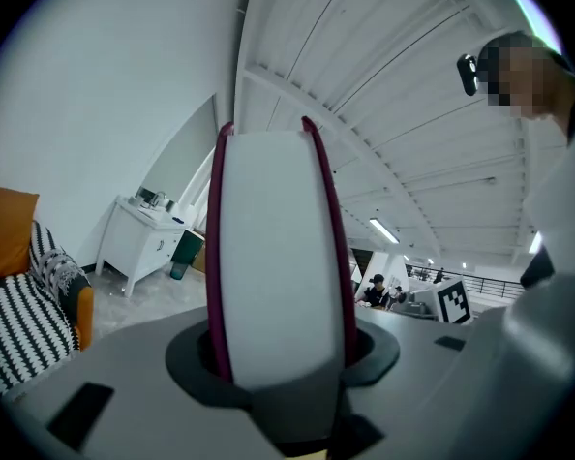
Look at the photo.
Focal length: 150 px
> Range to the spot at pixel (389, 272) (meters)? Number only.
4.18
> Looking at this photo, what's the depth of the spot at pixel (210, 236) (meters)? Number only.
0.06
> Check whether the spot at pixel (294, 113) lies at a greater depth than the spot at pixel (200, 252).
No.
> which is deeper the spot at pixel (294, 285) or the spot at pixel (196, 148)
spot at pixel (196, 148)
> what is distance of the spot at pixel (348, 230) to the camera
Give it in meters. Number only.
5.18
